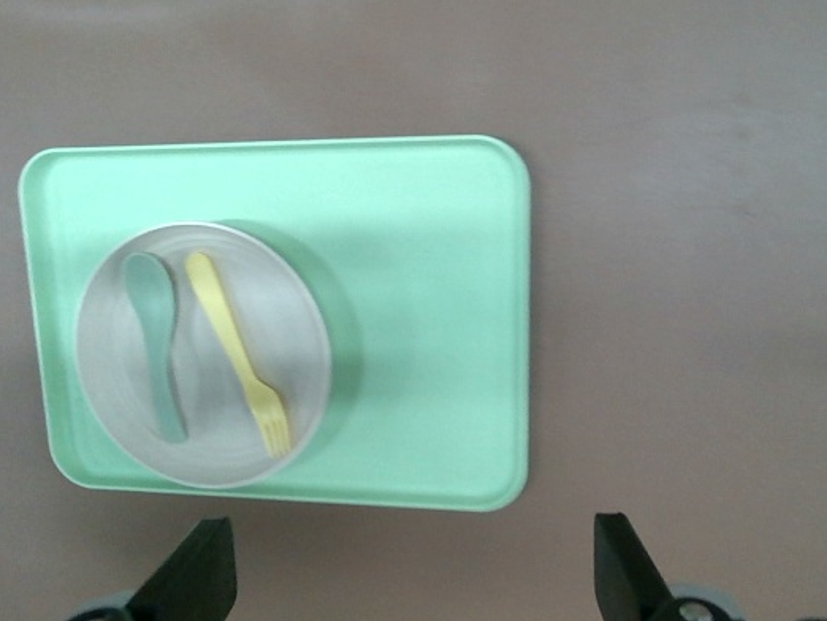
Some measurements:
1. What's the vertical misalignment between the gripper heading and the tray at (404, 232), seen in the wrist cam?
7.7 cm up relative to the gripper axis.
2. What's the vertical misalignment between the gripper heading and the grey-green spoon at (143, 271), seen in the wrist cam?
4.9 cm up relative to the gripper axis.
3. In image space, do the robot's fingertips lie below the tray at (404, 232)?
Yes.
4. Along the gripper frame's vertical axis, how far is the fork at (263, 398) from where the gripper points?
Move 4.6 cm down.
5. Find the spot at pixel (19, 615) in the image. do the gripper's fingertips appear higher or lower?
In the image, the gripper's fingertips appear higher than the spot at pixel (19, 615).
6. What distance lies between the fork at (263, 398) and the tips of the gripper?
Estimated at 32.0 cm.
